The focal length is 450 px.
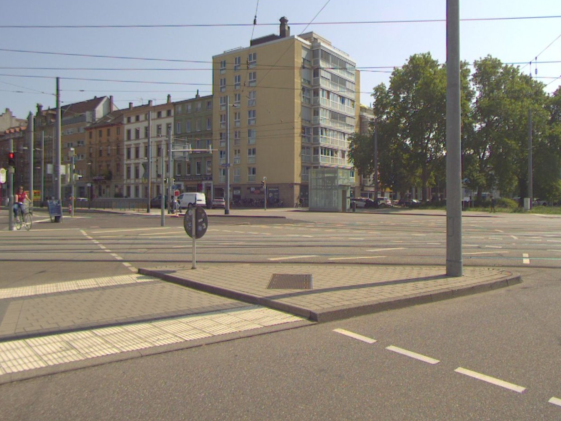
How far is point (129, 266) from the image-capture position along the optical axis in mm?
8741

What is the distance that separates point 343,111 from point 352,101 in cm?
662

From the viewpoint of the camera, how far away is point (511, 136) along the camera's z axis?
58.4m

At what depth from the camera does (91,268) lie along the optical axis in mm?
8475

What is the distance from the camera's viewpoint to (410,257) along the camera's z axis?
32.7ft

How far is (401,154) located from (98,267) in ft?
194

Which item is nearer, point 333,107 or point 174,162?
point 333,107

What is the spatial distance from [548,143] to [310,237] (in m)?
57.2

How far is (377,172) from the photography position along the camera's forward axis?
59639 mm

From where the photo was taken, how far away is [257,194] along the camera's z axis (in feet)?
213

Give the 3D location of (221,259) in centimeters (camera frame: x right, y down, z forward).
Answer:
(-126, 99, 950)

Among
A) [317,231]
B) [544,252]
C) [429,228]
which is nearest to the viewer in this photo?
[544,252]

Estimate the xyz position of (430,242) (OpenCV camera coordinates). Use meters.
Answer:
(4.43, 0.90, 13.43)

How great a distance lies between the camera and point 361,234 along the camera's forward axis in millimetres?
15513

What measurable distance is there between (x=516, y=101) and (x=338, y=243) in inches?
2102

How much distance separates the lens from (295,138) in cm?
6201

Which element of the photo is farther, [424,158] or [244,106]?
[244,106]

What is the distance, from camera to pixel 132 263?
29.7ft

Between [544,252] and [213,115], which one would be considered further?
[213,115]

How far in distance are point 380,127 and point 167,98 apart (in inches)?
1437

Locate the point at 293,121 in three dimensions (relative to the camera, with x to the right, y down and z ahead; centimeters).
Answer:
(172, -1186, 6149)

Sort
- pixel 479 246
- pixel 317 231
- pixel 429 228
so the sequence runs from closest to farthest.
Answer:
pixel 479 246
pixel 317 231
pixel 429 228

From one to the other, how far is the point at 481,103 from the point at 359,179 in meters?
26.5
